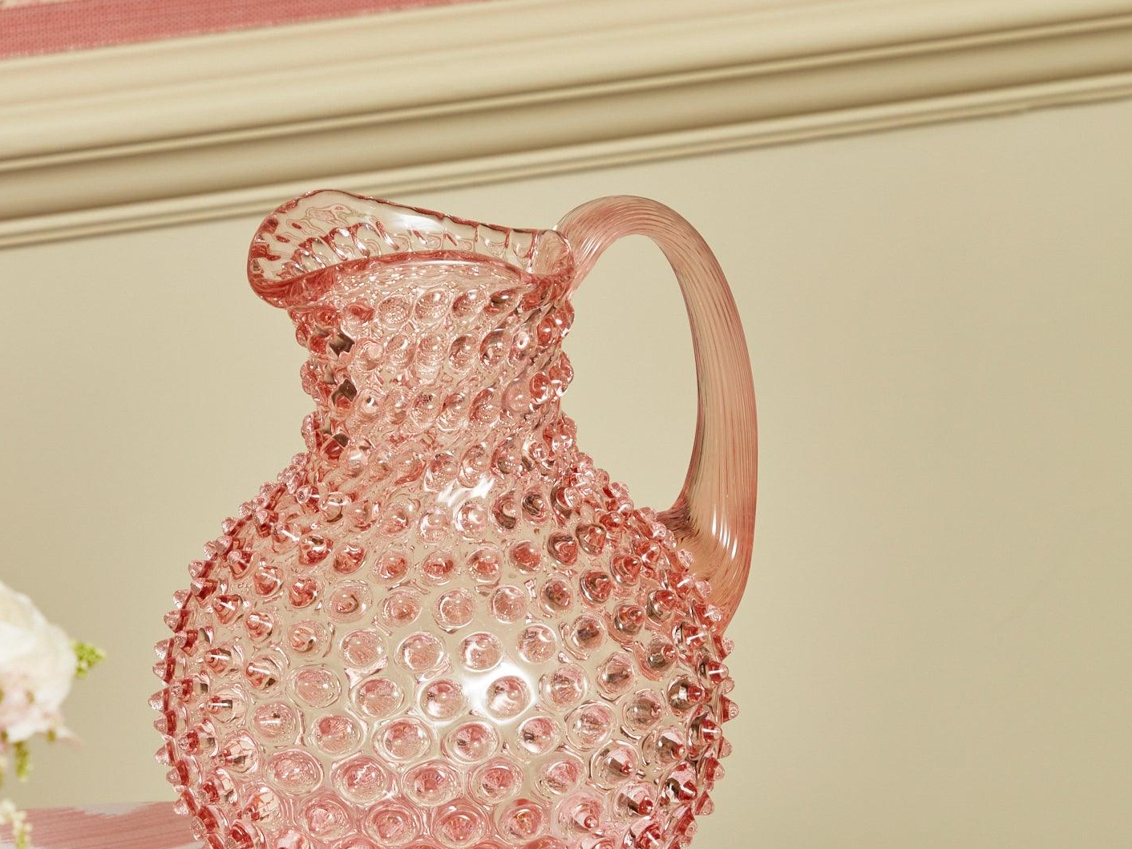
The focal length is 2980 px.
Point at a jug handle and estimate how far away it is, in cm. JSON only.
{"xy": [717, 389], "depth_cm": 96.5}
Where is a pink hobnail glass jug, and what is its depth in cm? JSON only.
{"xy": [460, 611], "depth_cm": 85.9}
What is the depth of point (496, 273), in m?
0.86
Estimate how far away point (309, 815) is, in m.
0.86
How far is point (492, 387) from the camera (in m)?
0.87
